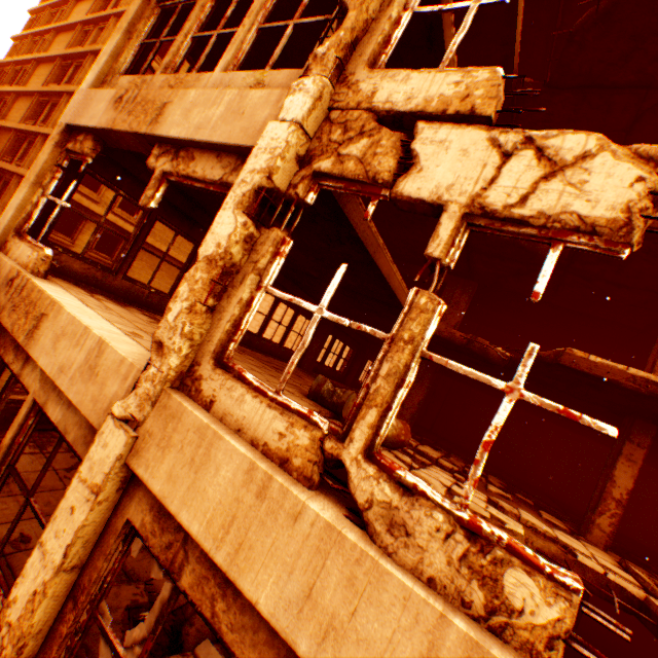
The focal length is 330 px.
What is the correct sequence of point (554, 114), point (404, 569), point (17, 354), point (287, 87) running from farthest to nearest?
point (554, 114) > point (17, 354) > point (287, 87) > point (404, 569)

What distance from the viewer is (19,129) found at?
22266 millimetres

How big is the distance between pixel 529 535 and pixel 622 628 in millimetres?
4368

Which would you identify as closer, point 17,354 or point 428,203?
point 428,203

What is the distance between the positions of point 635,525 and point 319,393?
1392 cm

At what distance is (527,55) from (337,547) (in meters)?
13.7

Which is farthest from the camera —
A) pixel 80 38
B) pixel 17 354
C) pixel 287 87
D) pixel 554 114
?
pixel 80 38

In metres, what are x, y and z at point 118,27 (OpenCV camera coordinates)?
(-3.61, -5.19, 5.66)

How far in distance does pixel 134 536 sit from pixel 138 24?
772cm

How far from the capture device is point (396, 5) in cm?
313

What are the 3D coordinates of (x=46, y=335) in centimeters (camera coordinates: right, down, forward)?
(-323, 8, 376)

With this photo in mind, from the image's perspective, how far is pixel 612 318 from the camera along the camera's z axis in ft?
31.9

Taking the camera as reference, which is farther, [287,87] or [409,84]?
[287,87]

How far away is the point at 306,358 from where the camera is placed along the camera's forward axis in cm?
1373

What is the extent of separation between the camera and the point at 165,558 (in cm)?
243

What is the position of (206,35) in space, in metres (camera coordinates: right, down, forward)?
(-1.75, -4.18, 4.69)

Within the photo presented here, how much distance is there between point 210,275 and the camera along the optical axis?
285 cm

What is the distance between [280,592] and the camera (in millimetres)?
1906

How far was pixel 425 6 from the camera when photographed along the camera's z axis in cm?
440

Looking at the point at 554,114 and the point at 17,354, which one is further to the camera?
the point at 554,114

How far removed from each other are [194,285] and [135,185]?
5150 millimetres

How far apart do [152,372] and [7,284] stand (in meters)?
3.58

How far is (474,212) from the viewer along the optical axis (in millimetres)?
2264
